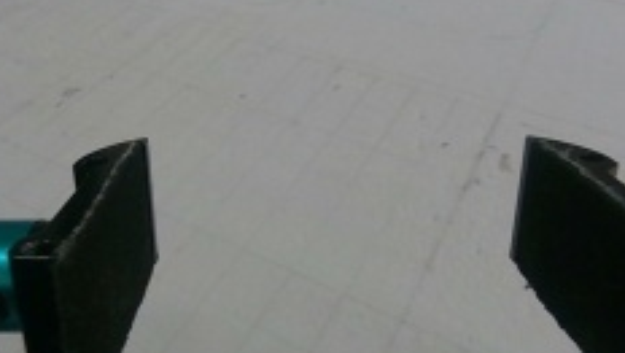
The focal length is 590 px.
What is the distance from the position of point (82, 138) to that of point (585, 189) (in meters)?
0.214

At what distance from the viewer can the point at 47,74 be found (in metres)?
0.283

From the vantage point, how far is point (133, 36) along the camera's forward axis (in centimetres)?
31.1

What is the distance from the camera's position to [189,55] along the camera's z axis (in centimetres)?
29.6

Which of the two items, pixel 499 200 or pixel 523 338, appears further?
pixel 499 200

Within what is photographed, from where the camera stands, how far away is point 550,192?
0.097 metres

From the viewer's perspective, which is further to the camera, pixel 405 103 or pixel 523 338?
pixel 405 103

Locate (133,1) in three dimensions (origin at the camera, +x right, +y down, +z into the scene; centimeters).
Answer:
(-10.7, -10.5, 33.9)

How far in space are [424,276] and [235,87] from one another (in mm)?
130

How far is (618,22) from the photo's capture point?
0.324 metres

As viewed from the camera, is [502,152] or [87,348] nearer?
[87,348]

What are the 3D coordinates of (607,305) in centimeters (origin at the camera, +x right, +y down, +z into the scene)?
(4.0, 1.8, 8.4)

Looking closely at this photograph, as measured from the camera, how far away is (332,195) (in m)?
0.227

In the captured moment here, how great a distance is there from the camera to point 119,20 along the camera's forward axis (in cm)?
32.3

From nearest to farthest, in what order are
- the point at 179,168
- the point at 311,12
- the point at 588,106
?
the point at 179,168
the point at 588,106
the point at 311,12

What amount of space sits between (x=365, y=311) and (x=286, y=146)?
0.276ft

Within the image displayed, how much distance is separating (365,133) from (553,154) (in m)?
0.159

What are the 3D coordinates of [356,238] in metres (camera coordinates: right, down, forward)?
(0.015, 0.022, 0.212)

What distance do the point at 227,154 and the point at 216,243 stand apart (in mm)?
48

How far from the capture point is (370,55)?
29.7 centimetres

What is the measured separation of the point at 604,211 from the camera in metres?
0.083

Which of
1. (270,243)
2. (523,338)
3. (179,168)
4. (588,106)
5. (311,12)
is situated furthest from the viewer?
(311,12)

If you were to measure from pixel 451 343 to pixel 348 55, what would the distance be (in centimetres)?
16.2
